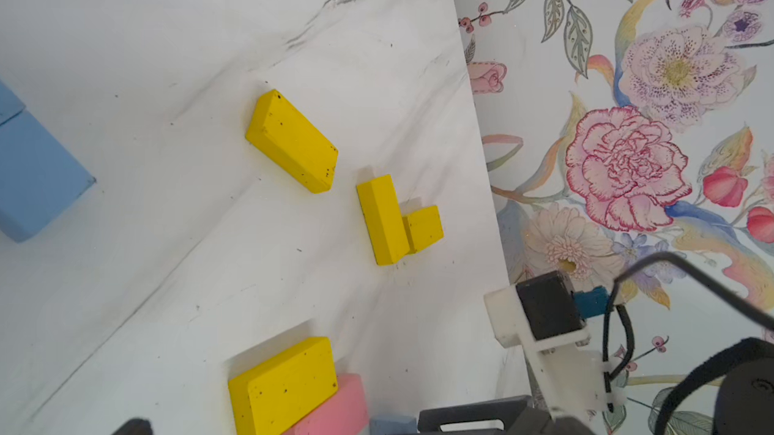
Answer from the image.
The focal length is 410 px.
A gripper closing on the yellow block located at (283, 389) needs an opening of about 34 mm.
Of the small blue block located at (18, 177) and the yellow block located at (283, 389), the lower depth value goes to the small blue block.
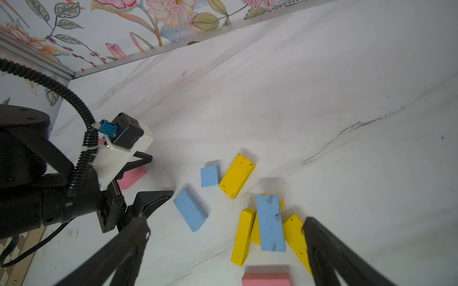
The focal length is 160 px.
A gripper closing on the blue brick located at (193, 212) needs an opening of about 33 mm.
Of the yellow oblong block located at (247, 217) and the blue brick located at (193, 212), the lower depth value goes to the yellow oblong block.
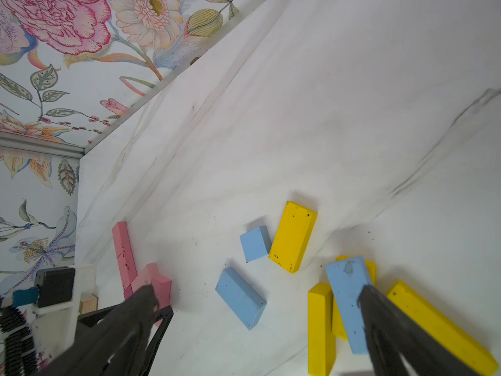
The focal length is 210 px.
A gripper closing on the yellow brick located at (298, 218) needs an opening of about 32 mm.
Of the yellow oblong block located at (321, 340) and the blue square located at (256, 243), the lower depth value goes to the yellow oblong block.
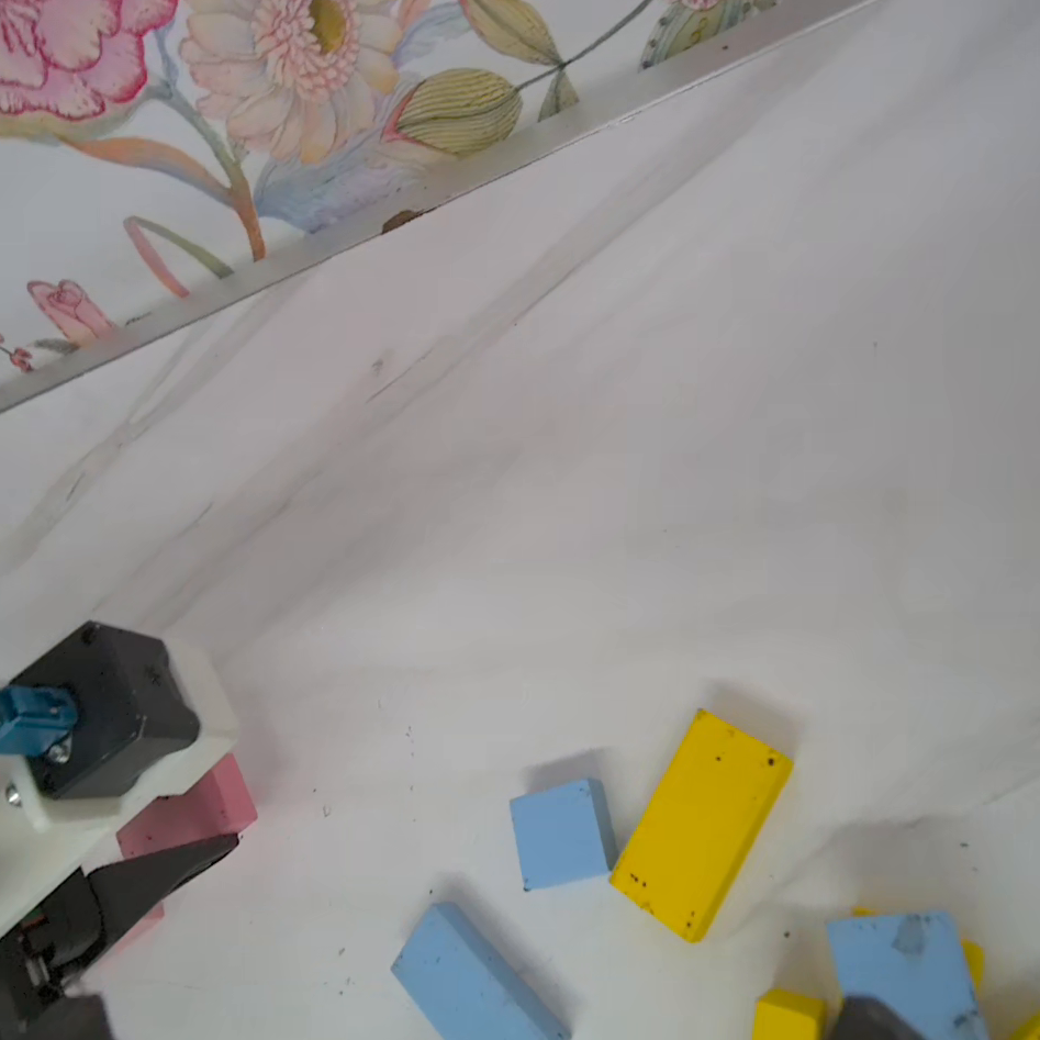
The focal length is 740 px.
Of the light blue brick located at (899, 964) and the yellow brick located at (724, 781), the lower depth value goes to the light blue brick.
